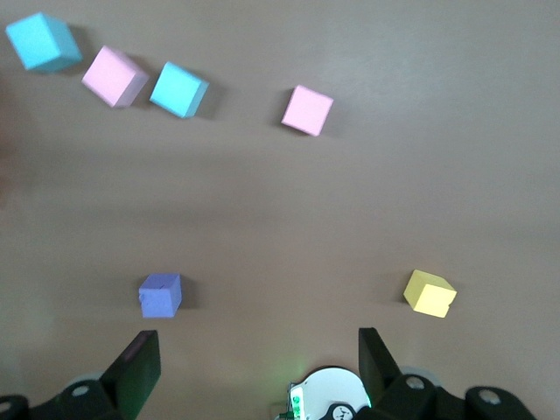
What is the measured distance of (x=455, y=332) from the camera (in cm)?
70.8

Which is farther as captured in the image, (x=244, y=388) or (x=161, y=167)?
(x=244, y=388)

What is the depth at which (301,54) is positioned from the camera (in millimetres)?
558

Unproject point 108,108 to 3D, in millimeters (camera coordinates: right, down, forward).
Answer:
(-302, -180, 586)

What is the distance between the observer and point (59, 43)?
514mm

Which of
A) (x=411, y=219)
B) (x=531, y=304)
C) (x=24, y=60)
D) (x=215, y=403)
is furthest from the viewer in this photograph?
(x=215, y=403)

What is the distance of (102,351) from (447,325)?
742 mm

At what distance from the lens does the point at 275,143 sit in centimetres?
60.0

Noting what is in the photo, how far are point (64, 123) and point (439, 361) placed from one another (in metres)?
0.89

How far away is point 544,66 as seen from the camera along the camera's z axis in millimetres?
556

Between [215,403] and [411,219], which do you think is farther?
[215,403]

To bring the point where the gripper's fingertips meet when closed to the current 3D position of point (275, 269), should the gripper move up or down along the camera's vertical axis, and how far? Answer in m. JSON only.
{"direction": "down", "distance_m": 0.054}

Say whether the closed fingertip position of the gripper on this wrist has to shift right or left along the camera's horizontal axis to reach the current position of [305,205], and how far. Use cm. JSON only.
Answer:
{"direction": "right", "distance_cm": 5.5}

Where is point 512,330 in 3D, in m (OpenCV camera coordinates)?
(0.484, 0.250, 0.705)

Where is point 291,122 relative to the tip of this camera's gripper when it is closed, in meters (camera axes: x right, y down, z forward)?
(0.026, -0.199, 0.364)

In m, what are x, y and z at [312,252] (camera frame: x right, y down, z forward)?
(0.060, 0.080, 0.660)

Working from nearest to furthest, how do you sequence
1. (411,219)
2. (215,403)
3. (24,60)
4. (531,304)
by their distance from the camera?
(24,60)
(411,219)
(531,304)
(215,403)

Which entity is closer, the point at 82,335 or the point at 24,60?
the point at 24,60

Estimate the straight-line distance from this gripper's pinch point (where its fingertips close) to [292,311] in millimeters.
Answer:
555

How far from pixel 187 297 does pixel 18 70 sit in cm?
50.2

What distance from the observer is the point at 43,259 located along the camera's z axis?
0.67m

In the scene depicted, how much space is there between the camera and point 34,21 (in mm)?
494

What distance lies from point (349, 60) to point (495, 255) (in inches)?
18.33

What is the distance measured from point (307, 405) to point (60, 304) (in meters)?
0.55

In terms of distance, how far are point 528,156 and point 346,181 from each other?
0.33m

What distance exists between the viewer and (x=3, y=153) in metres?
0.61

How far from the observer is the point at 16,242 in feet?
2.17
